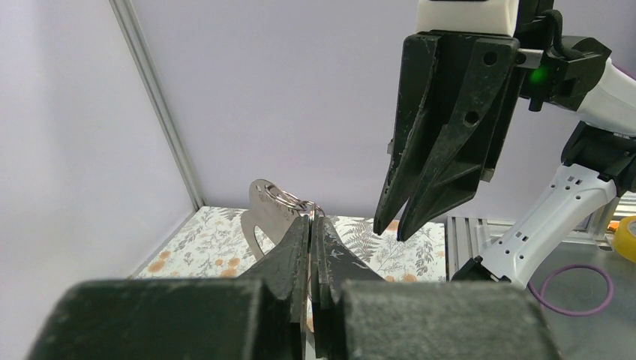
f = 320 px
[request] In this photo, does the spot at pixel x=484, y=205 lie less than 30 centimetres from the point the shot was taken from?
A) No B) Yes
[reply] A) No
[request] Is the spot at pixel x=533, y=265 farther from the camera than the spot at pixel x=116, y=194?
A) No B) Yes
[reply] A) No
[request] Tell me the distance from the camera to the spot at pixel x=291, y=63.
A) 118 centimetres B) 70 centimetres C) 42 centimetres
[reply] B) 70 centimetres
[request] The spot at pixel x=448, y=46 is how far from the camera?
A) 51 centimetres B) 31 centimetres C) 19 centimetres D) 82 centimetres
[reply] C) 19 centimetres
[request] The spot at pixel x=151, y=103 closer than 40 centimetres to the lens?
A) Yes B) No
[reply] B) No
